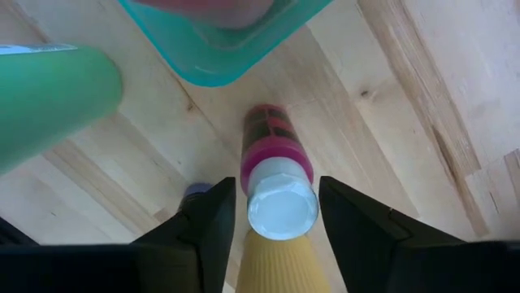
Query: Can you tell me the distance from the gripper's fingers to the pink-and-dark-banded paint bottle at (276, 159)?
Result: The fingertips are 0.013 m from the pink-and-dark-banded paint bottle at (276, 159).
